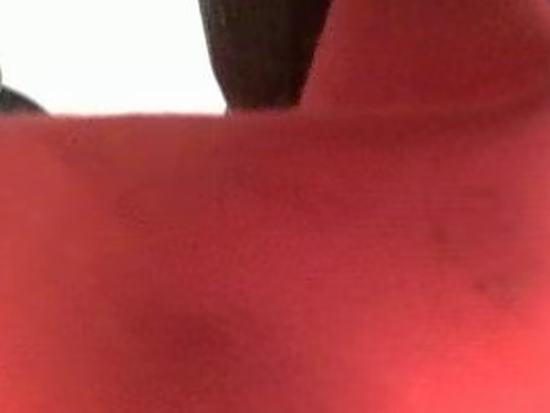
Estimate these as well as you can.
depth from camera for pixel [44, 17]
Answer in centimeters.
61.6cm.
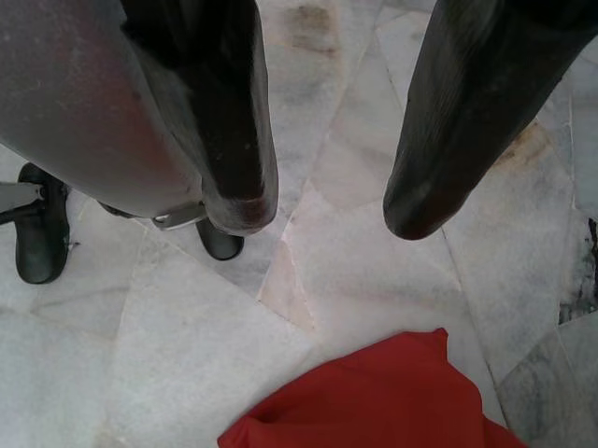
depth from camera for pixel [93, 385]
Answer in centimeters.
55.5cm.
